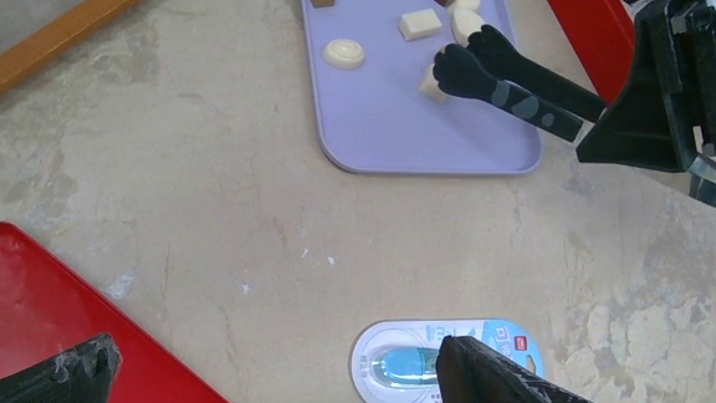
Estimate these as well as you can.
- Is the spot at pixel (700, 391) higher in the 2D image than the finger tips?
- no
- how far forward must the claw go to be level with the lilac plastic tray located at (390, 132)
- around 31.3 cm
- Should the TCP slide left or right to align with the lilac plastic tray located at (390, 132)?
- right
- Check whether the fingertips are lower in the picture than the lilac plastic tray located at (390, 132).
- yes
